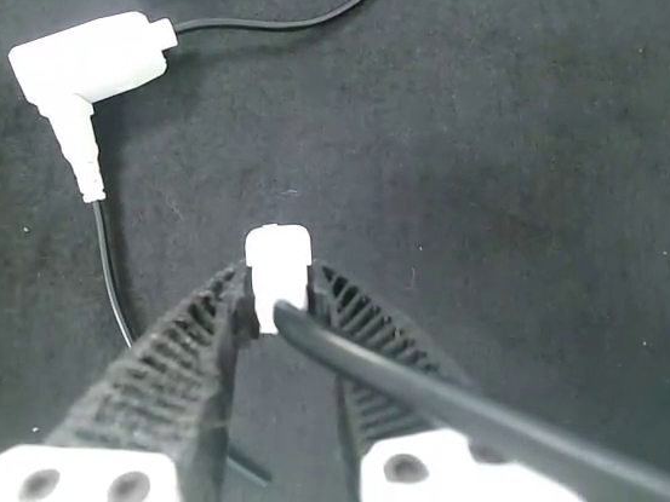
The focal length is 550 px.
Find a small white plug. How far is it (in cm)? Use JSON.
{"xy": [279, 252], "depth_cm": 12.6}
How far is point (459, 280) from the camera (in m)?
0.22
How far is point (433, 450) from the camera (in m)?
0.08
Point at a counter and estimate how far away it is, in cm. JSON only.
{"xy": [484, 163], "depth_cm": 22.7}
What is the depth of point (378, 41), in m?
0.23
